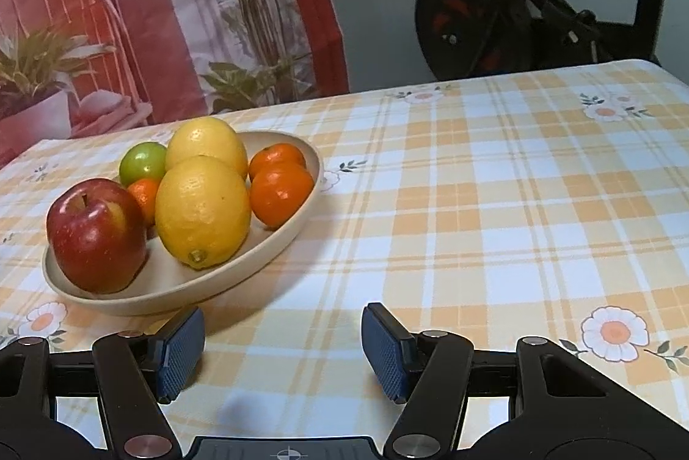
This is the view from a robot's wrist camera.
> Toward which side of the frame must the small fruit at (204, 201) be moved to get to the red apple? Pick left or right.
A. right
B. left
B
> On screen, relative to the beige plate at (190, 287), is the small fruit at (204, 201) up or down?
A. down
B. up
B
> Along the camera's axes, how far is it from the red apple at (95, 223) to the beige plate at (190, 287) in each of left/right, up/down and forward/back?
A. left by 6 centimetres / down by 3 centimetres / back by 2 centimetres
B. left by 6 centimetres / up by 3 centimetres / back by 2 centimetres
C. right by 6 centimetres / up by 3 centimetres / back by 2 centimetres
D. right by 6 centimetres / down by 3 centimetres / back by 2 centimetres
D
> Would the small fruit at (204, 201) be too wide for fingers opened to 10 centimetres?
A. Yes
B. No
B
